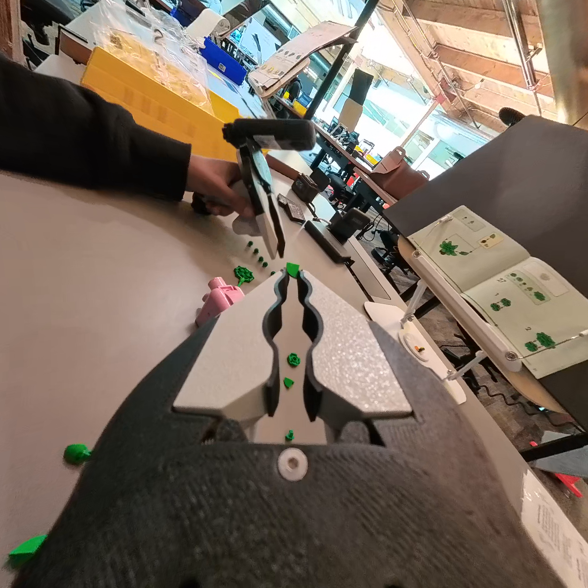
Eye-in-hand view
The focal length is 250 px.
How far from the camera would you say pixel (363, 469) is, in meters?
approx. 0.049 m
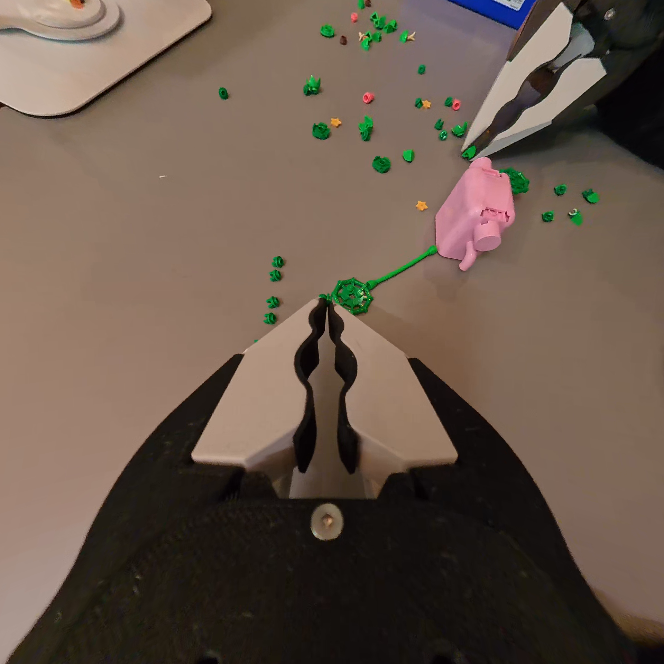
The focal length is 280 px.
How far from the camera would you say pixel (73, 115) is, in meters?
approx. 0.218 m
